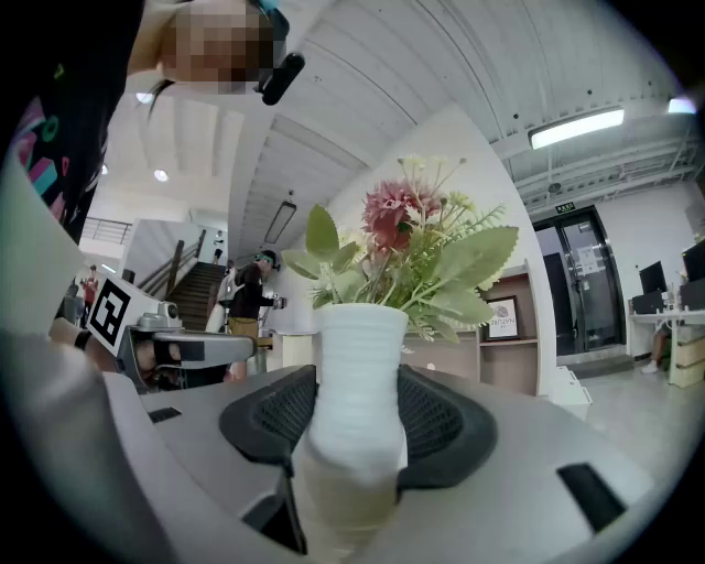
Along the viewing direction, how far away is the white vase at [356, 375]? Somewhere near 8.5 centimetres.
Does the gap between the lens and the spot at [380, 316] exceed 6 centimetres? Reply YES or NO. YES
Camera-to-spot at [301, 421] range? That's 7.3 centimetres.
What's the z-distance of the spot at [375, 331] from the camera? 8.9 centimetres.
